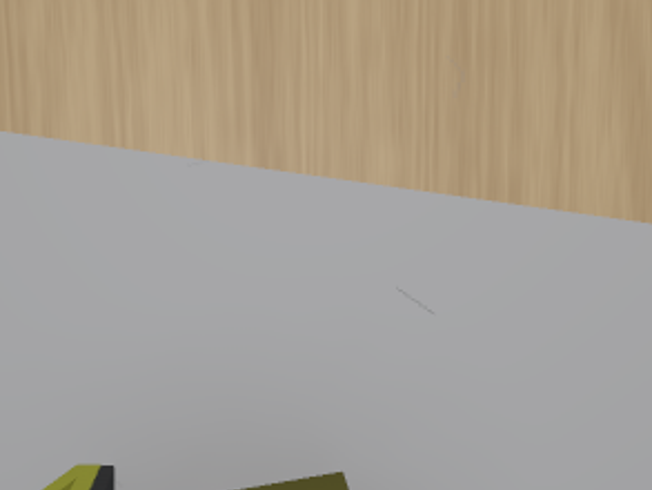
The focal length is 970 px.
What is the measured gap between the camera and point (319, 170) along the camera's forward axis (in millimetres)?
186

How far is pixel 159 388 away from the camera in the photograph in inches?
7.32

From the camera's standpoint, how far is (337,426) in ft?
0.62

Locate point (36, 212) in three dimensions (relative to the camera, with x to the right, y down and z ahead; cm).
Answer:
(-5.5, -0.6, 18.1)

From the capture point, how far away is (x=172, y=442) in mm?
187

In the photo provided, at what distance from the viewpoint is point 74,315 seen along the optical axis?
184mm

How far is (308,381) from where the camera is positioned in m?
0.19

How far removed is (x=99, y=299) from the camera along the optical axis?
18.4 centimetres

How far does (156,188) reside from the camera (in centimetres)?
18.3

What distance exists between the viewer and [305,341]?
0.616 feet
